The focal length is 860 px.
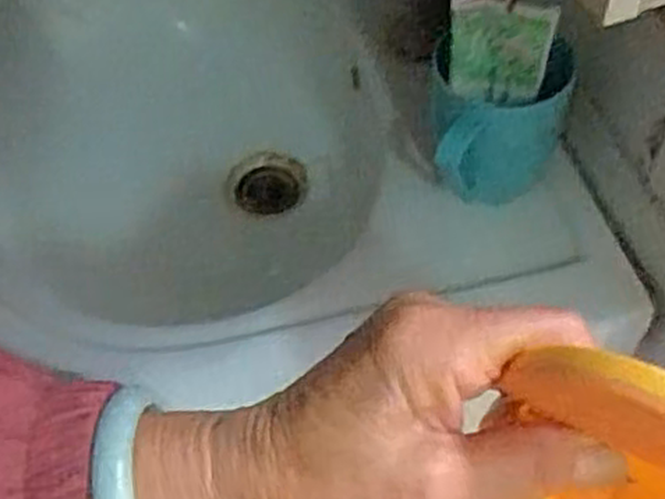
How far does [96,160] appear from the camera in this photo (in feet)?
3.660

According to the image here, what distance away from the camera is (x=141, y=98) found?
960 millimetres

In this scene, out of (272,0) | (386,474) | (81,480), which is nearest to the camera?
(386,474)

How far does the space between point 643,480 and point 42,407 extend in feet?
0.663

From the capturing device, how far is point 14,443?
0.275 m

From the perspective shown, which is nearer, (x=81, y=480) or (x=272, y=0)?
(x=81, y=480)

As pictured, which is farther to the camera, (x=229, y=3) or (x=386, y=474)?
(x=229, y=3)

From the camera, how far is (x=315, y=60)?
0.883m

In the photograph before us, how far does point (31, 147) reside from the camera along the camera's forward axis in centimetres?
111.6

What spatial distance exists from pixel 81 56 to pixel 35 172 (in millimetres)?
230

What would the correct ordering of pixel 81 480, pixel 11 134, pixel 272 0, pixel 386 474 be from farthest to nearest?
pixel 11 134
pixel 272 0
pixel 81 480
pixel 386 474

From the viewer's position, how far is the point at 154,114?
0.979 metres

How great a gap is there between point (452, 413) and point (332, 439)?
3.6 centimetres

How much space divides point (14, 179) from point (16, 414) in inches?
36.40

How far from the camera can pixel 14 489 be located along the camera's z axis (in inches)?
10.56

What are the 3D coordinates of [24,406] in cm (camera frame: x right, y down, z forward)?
(-10.3, 5.3, 28.4)

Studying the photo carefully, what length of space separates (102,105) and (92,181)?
0.445 feet

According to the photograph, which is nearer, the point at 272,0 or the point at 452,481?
the point at 452,481

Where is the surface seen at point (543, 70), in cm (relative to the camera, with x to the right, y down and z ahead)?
(12.6, -10.7, 52.0)

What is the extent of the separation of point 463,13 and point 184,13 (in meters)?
0.469

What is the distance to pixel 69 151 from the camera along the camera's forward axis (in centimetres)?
111.8

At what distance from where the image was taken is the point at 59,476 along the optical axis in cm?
26.9

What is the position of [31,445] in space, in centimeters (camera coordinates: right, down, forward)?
(-9.8, 6.3, 27.4)
